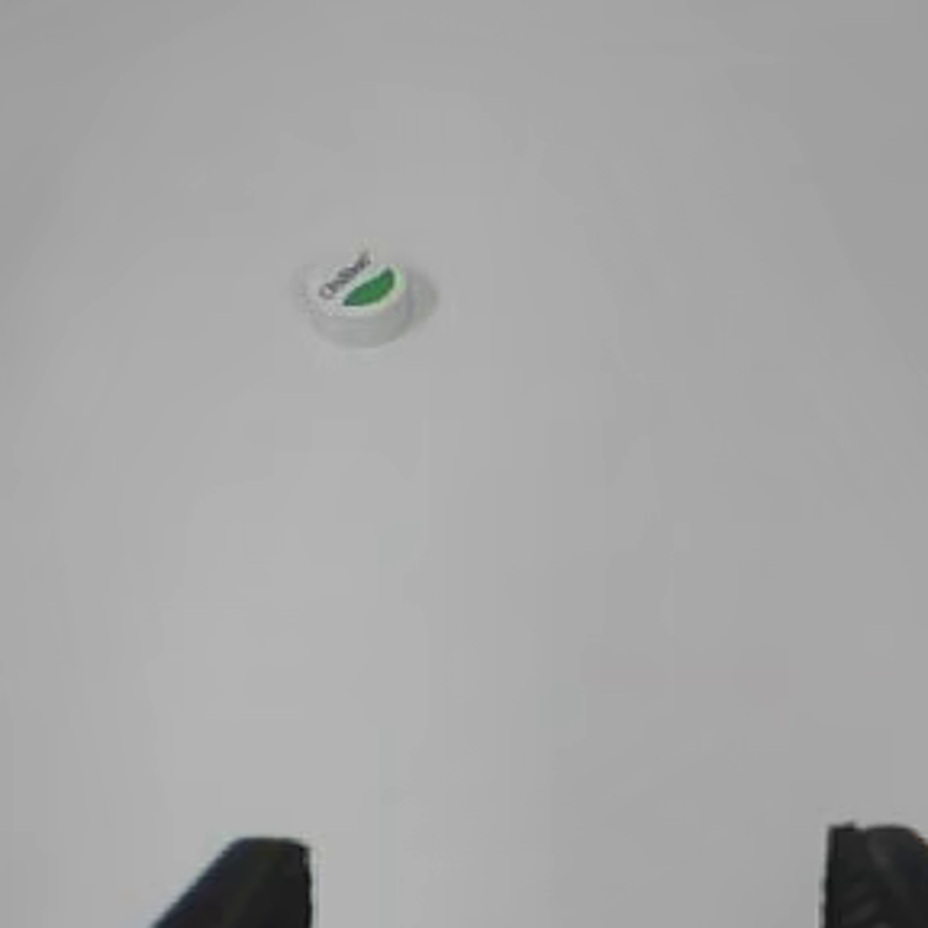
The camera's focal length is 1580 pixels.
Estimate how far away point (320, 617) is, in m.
0.411
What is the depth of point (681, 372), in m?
0.471
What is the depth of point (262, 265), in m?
0.486
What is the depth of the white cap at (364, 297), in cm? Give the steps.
True size ≈ 3.0 cm
Edges: (314, 315), (409, 283)
Size in the image = √((409 - 314)² + (315 - 283)²) = 100 px
Depth = focal length × true size / size in the image = 1580 × 3.0 / 100 = 47.4 cm
